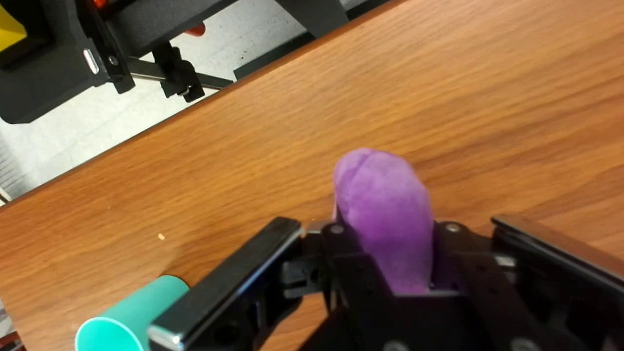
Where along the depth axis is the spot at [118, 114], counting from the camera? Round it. 116 centimeters
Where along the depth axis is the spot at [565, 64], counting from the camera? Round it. 20 centimeters
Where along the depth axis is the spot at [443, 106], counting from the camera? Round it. 21 centimeters
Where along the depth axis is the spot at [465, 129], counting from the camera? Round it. 21 centimeters
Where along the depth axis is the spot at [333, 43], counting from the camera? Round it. 22 centimeters
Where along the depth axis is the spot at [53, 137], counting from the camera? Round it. 124 centimeters
